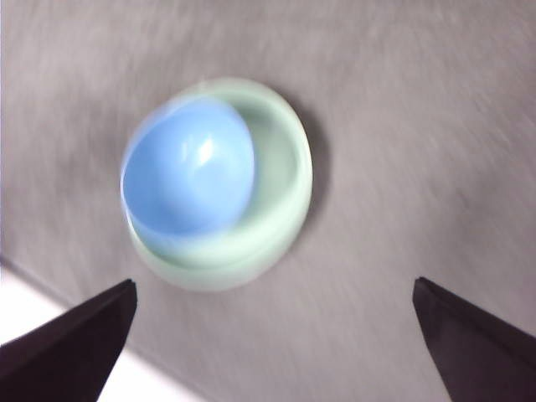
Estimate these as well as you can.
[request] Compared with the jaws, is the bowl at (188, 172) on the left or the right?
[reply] Left.
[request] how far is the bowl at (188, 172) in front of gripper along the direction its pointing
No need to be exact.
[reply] 0.26 meters.
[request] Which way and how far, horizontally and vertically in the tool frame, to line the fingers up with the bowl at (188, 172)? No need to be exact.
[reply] Left by 0.09 meters, down by 0.04 meters.
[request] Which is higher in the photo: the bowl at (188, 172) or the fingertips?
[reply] The bowl at (188, 172).
